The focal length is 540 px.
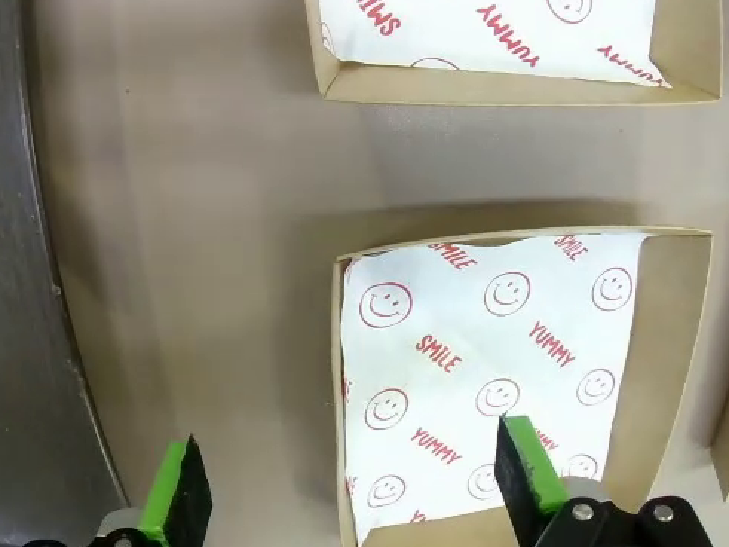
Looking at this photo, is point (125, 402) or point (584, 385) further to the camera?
point (584, 385)

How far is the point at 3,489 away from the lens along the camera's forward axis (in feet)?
0.637

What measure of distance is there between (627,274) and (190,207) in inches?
6.44

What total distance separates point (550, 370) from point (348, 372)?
0.081m

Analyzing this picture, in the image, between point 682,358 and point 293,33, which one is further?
point 682,358

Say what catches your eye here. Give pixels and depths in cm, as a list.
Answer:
- paper-lined box [518, 384]: 20.5 cm

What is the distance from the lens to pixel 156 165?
0.529 feet

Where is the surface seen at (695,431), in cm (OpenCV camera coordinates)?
(17.1, 8.1, 23.3)

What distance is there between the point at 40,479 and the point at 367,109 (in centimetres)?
20.3

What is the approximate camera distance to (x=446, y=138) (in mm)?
170

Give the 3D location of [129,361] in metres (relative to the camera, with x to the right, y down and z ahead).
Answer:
(-0.086, 0.033, 0.183)

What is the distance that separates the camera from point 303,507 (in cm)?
21.5

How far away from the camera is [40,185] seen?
0.157 metres

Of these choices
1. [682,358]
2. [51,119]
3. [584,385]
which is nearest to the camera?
[51,119]

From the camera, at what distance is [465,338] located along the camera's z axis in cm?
19.5

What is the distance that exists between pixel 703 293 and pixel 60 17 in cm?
24.1

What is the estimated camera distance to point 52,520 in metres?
0.203

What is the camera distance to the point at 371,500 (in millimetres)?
217
